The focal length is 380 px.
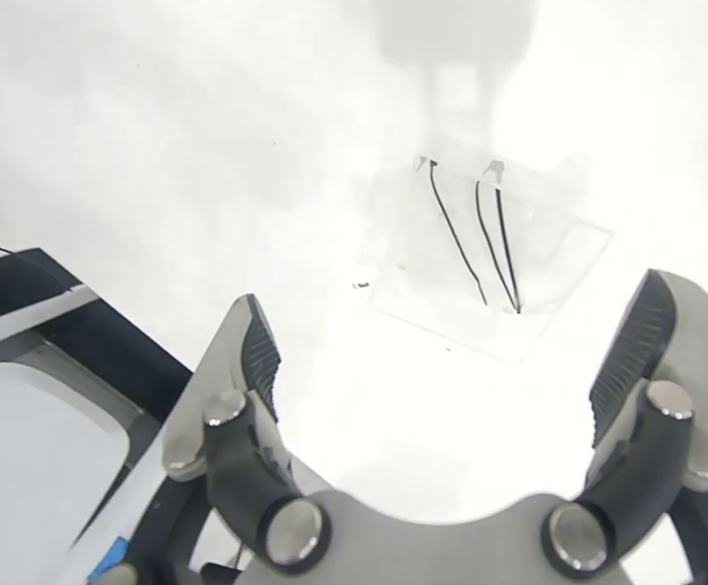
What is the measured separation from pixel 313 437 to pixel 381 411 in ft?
0.30

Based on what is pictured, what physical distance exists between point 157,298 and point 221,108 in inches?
6.85

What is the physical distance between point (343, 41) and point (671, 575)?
0.52 meters

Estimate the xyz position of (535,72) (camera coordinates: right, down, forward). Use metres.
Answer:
(0.083, -0.102, 0.150)

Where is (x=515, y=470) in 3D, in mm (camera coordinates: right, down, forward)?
(144, 158, 313)

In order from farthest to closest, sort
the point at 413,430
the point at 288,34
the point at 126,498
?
the point at 126,498, the point at 413,430, the point at 288,34

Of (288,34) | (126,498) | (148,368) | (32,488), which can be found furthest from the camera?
(148,368)

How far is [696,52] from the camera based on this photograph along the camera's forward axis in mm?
121

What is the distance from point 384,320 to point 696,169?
204 millimetres

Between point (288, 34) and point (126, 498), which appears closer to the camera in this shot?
point (288, 34)

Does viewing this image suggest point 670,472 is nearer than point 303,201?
Yes

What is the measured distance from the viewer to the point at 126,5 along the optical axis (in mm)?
211

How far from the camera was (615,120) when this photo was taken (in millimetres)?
146

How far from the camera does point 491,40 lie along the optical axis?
0.497 feet

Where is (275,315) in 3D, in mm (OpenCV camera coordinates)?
(-55, 16, 306)

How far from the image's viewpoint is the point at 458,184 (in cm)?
19.4

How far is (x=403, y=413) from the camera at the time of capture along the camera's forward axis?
0.32 meters

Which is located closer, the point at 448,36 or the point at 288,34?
the point at 448,36

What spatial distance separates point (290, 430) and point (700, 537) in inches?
14.35

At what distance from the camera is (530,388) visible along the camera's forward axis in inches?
10.07

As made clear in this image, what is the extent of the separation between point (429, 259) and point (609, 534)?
0.18 metres

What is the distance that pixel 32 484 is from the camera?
37.8cm

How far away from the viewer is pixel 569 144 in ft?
0.53
